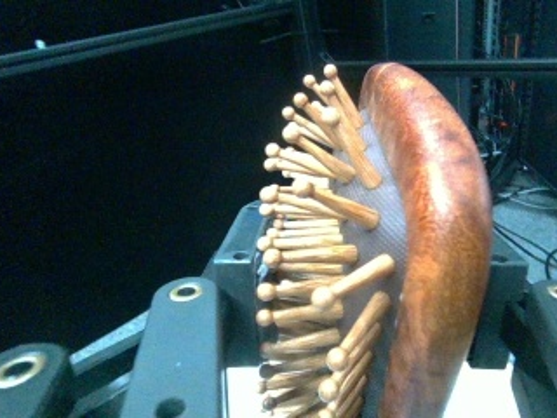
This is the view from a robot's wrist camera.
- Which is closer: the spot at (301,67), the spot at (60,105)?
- the spot at (60,105)
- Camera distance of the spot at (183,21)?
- ~1.0 metres
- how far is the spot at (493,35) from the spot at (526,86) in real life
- ~0.4 metres
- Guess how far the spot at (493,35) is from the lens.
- ~1.4 metres
